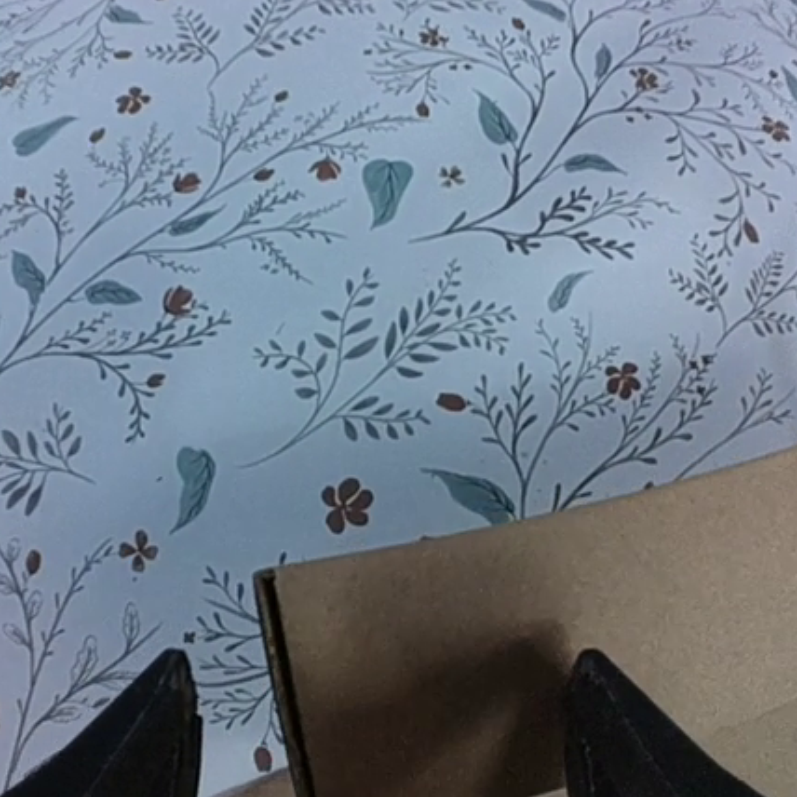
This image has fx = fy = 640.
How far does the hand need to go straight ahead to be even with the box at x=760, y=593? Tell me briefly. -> The box is 0.4 inches ahead.
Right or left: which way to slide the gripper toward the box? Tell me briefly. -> My answer: right.
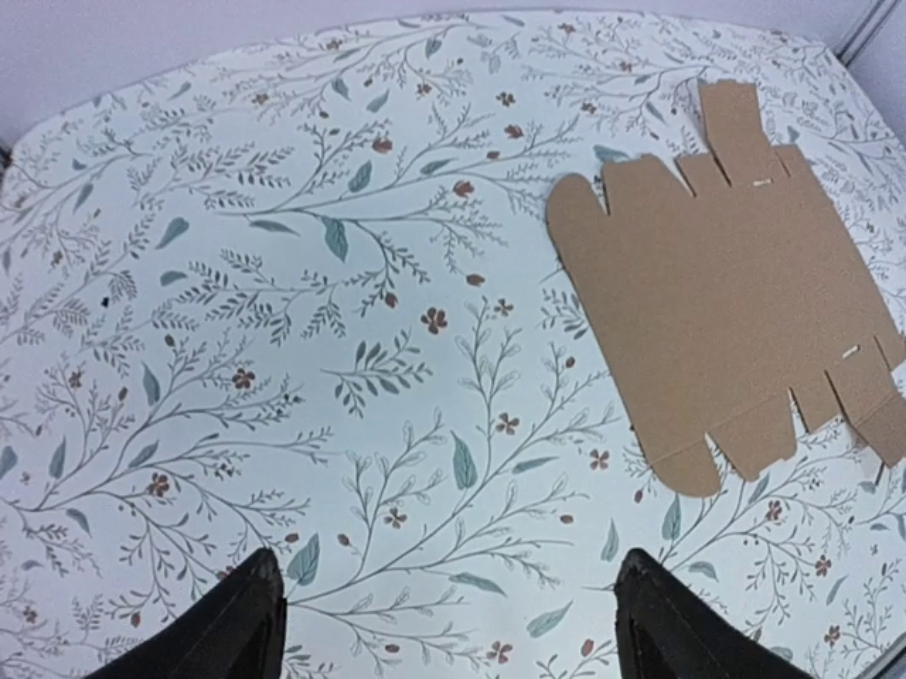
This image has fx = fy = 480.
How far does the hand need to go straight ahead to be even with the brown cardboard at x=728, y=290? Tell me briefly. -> The brown cardboard is 9.9 inches ahead.
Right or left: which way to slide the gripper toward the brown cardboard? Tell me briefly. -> My answer: right.
